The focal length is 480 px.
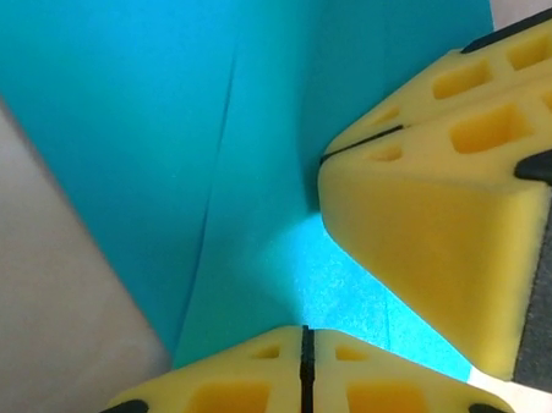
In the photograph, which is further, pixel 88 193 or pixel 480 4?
pixel 480 4

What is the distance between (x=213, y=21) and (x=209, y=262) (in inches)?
1.47

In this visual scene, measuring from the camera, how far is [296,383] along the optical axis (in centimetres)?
7.1

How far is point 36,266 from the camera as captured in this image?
0.06m

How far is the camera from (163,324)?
7.8cm

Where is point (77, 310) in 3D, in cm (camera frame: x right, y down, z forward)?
(-2.7, 1.4, 6.9)

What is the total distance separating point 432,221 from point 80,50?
0.166ft

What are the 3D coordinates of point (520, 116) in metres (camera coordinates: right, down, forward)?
(0.034, -0.012, 0.064)

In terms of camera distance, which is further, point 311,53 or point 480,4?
point 480,4

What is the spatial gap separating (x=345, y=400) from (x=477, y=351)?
0.067ft

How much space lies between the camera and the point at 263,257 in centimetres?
8.6

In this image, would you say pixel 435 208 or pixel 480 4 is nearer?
pixel 435 208

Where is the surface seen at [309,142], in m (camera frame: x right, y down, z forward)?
(0.006, -0.011, 0.085)

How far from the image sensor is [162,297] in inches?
3.00

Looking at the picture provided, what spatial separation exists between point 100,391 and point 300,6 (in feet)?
0.22

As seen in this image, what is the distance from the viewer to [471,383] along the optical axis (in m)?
0.15

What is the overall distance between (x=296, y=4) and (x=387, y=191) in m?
0.03

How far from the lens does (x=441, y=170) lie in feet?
0.20

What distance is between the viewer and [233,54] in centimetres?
7.2

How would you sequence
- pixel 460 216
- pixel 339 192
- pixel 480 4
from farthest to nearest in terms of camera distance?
1. pixel 480 4
2. pixel 339 192
3. pixel 460 216

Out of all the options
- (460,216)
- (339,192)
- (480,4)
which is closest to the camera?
(460,216)

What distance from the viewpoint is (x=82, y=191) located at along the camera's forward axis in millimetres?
65
